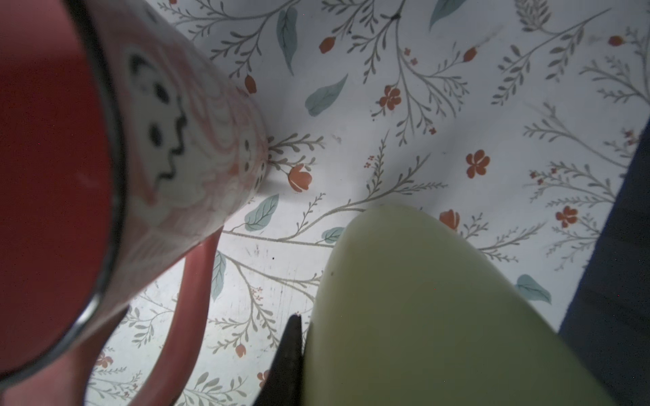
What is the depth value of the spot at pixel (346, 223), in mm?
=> Approx. 156 millimetres
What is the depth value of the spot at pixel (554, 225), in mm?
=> Approx. 156 millimetres
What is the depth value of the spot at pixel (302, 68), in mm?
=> Approx. 139 millimetres
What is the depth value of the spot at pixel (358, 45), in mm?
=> Approx. 137 millimetres
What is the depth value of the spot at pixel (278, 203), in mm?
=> Approx. 154 millimetres
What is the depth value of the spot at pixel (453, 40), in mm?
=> Approx. 136 millimetres
